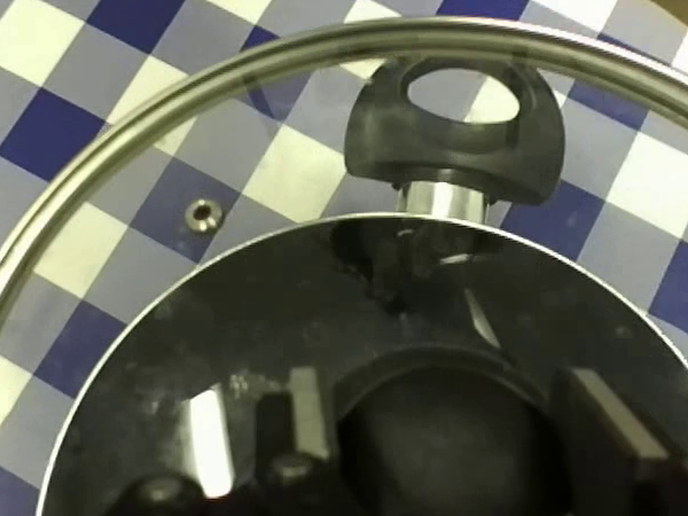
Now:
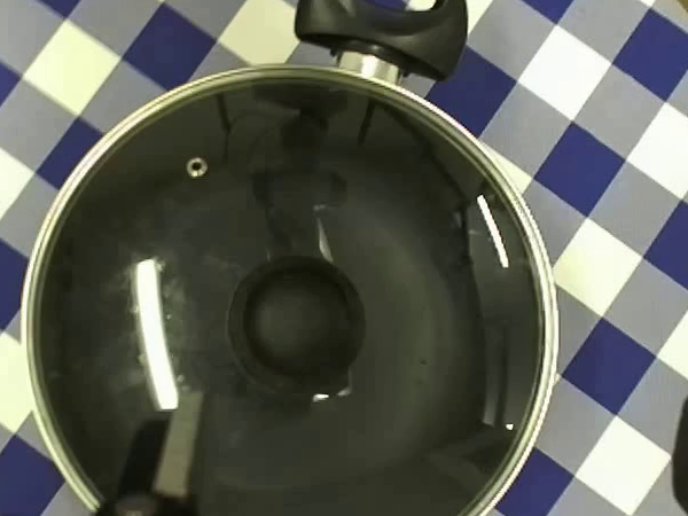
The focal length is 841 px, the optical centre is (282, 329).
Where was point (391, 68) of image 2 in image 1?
[473, 195]
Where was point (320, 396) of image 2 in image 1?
out of view
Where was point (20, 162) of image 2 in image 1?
[13, 363]
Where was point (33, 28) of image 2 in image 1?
[22, 203]
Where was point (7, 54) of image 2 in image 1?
out of view
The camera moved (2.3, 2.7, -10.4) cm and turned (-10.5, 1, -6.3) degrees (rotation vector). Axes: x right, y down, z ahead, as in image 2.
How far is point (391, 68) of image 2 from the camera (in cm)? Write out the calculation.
In image 1: (473, 195)
Lens distortion: small
Without the rotation = (473, 195) rotated by (10.5, -1, 6.3) degrees = (489, 54)
Parallax in x = 489 - 391 = 98 px
Pixels from centre = 489 - 282 = 207 px
Depth = (focal length · move right - pixels from centre · move ahead) / parallax = (841 · 2.3 - 207 · (-10.4)) / 98 = (1934.3 - (-2152.8)) / 98 = 4087.1 / 98 = 41.7 cm
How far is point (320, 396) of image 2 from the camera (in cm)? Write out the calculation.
In image 1: out of view, so can't triangulate
Depth ≈ 48.6 cm
